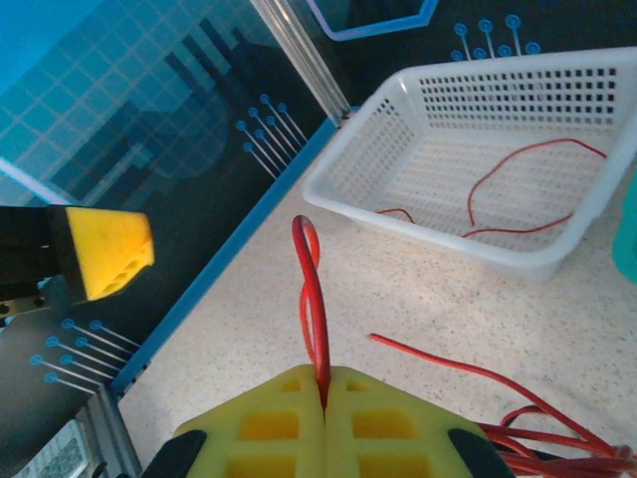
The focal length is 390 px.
- Could you estimate how far the point at (369, 323) is from the camera? No need to be exact.
- Estimated at 0.48 m.
- What's the additional depth of the point at (583, 347) compared with the point at (63, 227)? No need to be exact.
- Roughly 0.12 m farther from the camera.
- In this picture, how far from the camera is the point at (6, 344)? No need to be exact.
- It's 0.61 m away.
- I want to know how far the point at (589, 30) is from the camera. No need to be exact.
- The point at (589, 30) sits about 0.43 m away.
- Which one is farther, camera-wise: the point at (111, 142) or the point at (556, 102)?
- The farther one is the point at (111, 142).
